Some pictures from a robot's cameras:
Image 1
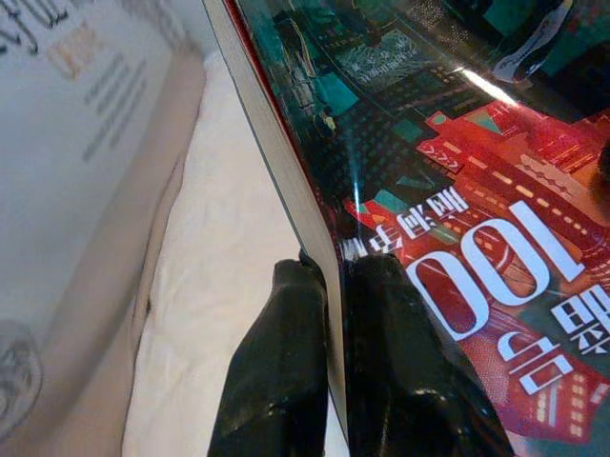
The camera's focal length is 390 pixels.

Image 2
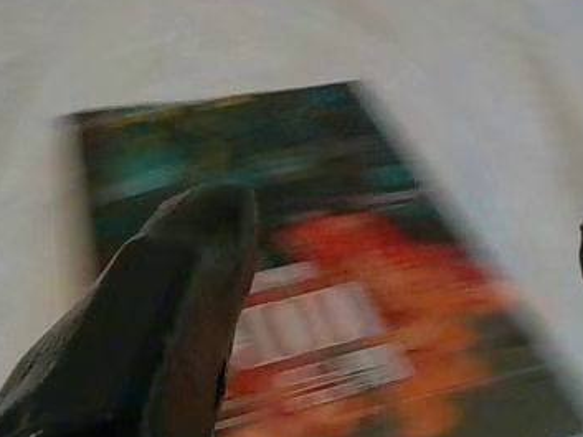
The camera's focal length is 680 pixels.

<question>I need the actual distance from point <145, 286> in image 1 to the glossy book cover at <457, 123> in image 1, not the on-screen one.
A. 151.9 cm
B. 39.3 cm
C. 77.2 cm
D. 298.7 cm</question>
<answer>B.</answer>
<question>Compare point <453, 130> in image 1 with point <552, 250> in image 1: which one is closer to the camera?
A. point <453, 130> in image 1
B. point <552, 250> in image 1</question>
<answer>B.</answer>
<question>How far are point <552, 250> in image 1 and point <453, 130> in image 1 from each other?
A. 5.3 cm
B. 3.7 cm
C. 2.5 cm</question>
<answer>A.</answer>
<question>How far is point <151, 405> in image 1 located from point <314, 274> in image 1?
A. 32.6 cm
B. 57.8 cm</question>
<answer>A.</answer>
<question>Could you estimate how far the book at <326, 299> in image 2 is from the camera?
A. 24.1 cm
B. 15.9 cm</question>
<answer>A.</answer>
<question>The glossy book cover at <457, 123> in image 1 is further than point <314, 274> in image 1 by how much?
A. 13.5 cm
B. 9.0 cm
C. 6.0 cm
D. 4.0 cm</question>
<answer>C.</answer>
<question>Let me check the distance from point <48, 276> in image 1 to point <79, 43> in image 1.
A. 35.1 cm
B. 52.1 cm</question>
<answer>A.</answer>
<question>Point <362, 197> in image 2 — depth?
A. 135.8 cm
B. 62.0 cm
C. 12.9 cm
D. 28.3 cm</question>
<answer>D.</answer>
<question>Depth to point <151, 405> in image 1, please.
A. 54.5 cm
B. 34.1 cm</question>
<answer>B.</answer>
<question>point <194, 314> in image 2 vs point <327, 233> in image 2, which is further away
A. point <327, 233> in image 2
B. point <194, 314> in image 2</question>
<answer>A.</answer>
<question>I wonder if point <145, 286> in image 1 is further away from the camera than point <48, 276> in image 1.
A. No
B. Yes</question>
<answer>B.</answer>
